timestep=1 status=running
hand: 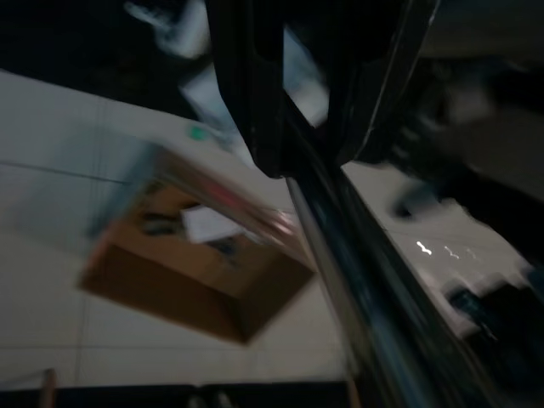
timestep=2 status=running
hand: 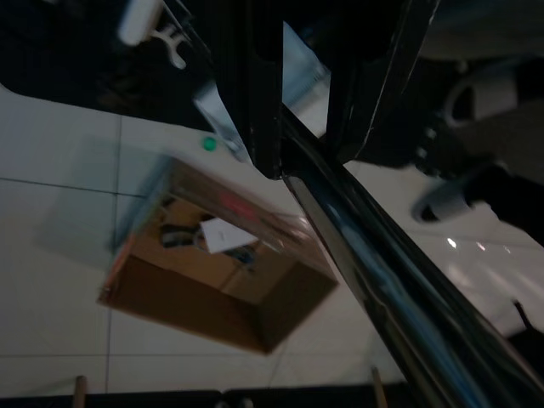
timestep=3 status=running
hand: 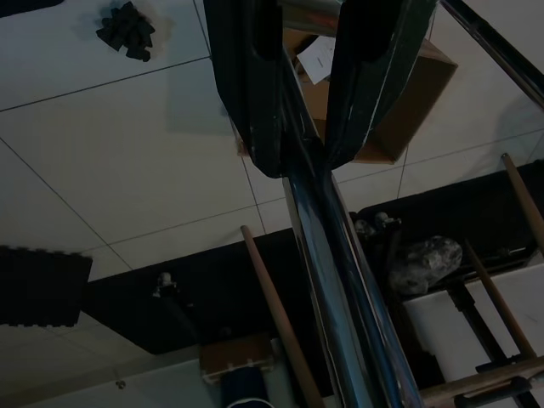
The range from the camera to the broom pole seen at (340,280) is 8.6 cm.
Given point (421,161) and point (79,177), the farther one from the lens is point (421,161).
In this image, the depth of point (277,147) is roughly 9.2 cm.
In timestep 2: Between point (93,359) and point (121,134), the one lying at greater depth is point (93,359).
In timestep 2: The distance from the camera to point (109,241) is 72.6 cm.
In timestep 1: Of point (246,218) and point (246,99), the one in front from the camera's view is point (246,99).
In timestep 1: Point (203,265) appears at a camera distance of 82.3 cm.
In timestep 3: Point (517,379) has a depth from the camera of 83.0 cm.
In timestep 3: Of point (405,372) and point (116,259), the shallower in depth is point (405,372).
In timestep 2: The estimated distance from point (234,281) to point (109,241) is 30.1 cm.
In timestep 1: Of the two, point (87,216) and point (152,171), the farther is point (87,216).
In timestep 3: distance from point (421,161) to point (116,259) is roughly 104.1 cm
